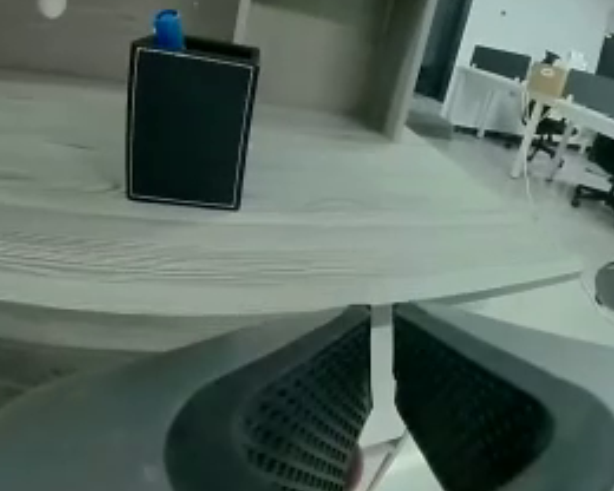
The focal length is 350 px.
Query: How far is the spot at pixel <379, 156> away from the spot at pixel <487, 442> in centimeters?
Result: around 40.8 cm
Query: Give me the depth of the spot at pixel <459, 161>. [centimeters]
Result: around 272.5 cm
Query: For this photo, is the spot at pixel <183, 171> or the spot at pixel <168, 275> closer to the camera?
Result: the spot at pixel <168, 275>
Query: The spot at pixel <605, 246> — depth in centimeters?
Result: around 179.3 cm
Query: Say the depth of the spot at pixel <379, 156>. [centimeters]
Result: around 44.5 cm
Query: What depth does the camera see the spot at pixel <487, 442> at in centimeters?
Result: around 7.4 cm
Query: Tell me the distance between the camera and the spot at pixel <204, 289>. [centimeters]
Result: around 21.3 cm
